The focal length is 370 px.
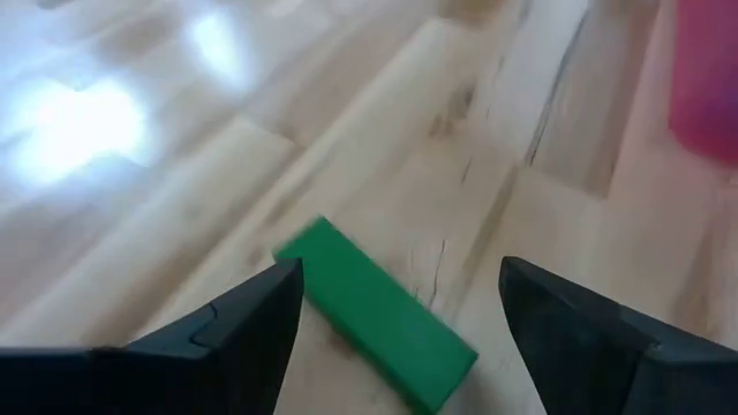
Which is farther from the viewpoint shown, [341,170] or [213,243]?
[341,170]

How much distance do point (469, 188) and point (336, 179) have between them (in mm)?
61

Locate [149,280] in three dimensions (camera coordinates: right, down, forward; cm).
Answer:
(-8.5, 2.7, 14.2)

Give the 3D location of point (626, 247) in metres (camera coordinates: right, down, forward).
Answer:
(0.106, 0.015, 0.154)

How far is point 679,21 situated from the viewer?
245 mm

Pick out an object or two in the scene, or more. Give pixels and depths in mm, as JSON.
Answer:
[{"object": "green block", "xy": [375, 314], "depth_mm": 123}]

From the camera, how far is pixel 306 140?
0.606ft

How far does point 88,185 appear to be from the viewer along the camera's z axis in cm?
16.7

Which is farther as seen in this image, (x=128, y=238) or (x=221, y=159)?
(x=221, y=159)

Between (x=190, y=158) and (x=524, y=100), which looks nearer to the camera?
(x=190, y=158)

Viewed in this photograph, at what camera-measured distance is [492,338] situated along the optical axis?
0.132 meters

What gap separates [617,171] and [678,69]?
0.089 metres

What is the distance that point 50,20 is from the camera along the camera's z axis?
241 mm

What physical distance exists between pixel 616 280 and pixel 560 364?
8.7 centimetres

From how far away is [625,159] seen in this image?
7.16 inches

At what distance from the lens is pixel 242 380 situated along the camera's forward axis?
0.067 metres

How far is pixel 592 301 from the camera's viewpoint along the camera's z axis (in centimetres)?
7.7

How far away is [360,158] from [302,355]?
9.2 centimetres
